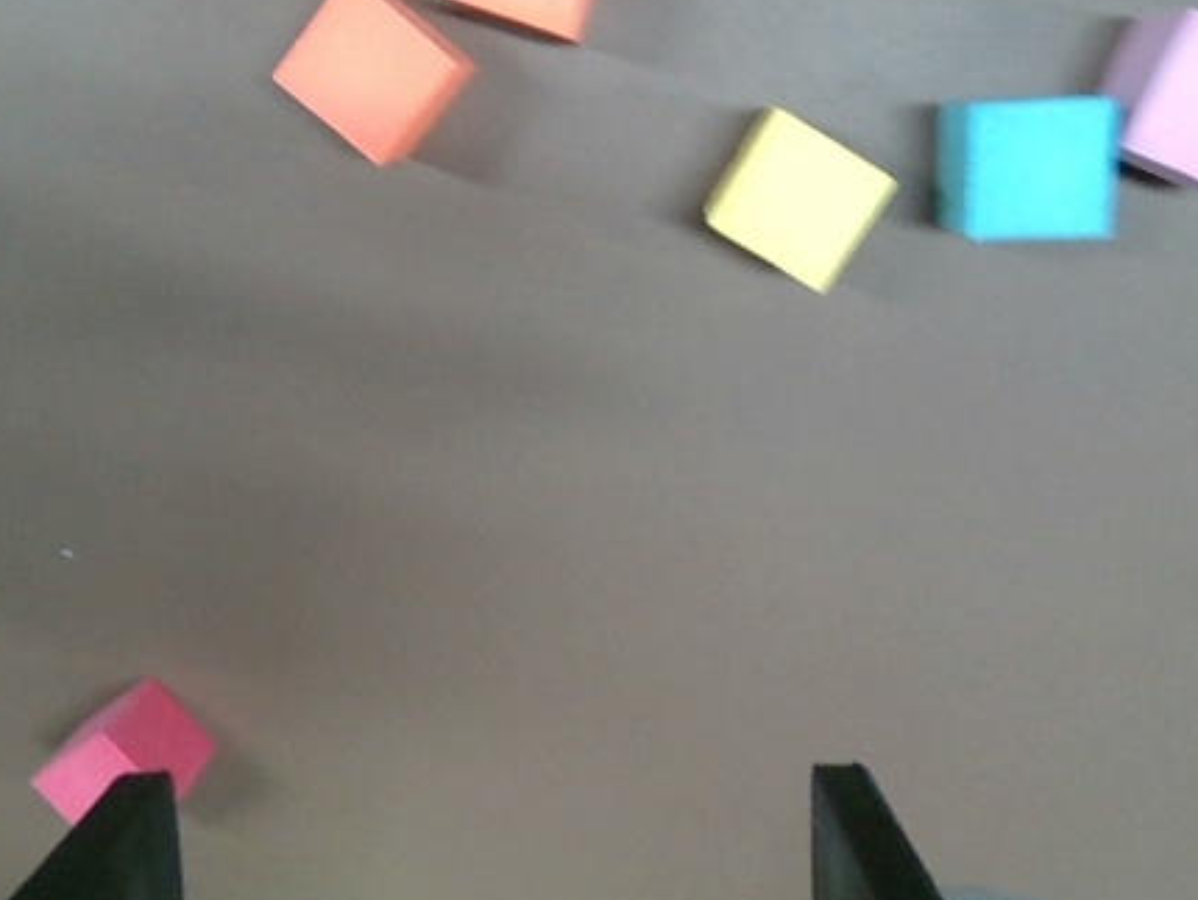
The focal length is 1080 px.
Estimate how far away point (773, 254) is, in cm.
48.7
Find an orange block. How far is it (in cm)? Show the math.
Position in the image: (369, 65)
Edge pixels: (329, 124), (416, 15)
Size in pixels = sqrt((416 - 329)^2 + (124 - 15)^2) = 139 px
Real size: about 6.3 cm
Depth = focal length * real size / size in pixels = 1080 * 6.3 / 139 = 48.9 cm
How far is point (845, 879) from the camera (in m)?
0.133
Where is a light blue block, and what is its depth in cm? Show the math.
Position in the image: (1023, 168)
Edge pixels: (1029, 101), (1029, 238)
Size in pixels = 238 - 101 = 137 px
Real size: about 5.9 cm
Depth = focal length * real size / size in pixels = 1080 * 5.9 / 137 = 46.5 cm
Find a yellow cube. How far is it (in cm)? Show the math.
Position in the image: (795, 202)
Edge pixels: (735, 160), (860, 238)
Size in pixels = sqrt((860 - 735)^2 + (238 - 160)^2) = 147 px
Real size: about 6.6 cm
Depth = focal length * real size / size in pixels = 1080 * 6.6 / 147 = 48.5 cm
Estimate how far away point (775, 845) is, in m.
0.634
